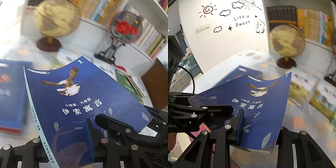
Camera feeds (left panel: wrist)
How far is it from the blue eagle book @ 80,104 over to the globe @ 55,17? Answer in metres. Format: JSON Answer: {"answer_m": 0.325}
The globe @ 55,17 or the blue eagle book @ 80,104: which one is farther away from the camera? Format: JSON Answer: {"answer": "globe"}
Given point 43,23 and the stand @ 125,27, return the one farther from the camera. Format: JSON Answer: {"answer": "stand @ 125,27"}
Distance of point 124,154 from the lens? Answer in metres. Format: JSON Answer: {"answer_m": 0.060}
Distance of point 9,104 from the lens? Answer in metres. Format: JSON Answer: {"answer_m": 0.188}
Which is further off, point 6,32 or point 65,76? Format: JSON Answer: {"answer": "point 6,32"}
